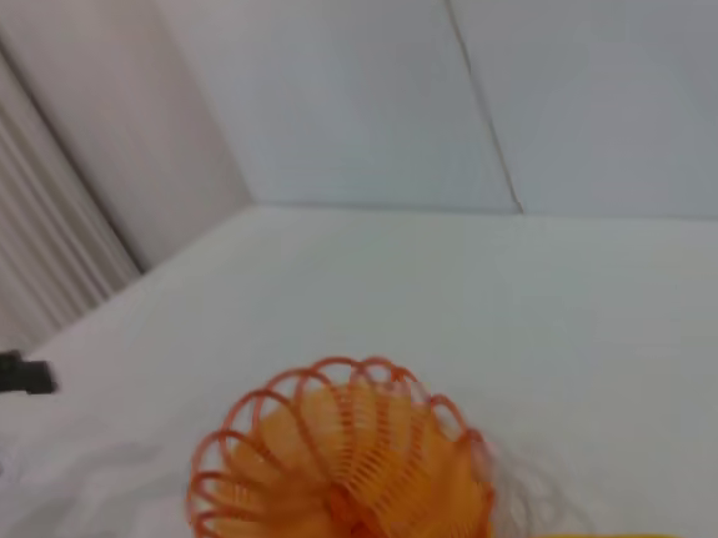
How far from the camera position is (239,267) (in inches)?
28.76

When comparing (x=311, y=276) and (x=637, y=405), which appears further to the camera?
(x=311, y=276)

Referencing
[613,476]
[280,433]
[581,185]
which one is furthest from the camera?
[581,185]

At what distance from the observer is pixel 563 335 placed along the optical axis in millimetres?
416

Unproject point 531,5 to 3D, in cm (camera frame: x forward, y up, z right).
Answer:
(46.6, 16.2, 10.6)

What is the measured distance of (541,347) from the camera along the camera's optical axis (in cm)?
41.4

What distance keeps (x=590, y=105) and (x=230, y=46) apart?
39.8 cm

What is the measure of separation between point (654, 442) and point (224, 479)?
200 millimetres

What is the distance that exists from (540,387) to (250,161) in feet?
1.769

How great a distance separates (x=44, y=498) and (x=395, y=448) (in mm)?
264

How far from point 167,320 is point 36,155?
959mm

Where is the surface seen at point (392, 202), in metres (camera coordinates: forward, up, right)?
(0.687, 0.060, 0.031)

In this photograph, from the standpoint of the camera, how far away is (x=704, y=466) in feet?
0.991

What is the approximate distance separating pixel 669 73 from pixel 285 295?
1.101 ft

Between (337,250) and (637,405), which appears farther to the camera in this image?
(337,250)

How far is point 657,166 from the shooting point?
46.1 centimetres

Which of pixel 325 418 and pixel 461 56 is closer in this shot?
pixel 325 418

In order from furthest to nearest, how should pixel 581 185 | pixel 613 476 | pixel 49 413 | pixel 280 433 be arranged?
pixel 49 413 → pixel 581 185 → pixel 280 433 → pixel 613 476

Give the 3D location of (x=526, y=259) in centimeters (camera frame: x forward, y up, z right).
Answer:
(50.9, 0.7, 11.2)

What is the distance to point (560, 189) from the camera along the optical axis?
53.0cm

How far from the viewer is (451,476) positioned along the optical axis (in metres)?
0.344

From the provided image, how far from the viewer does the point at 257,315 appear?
61.3 centimetres

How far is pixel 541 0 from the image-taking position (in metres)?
0.459
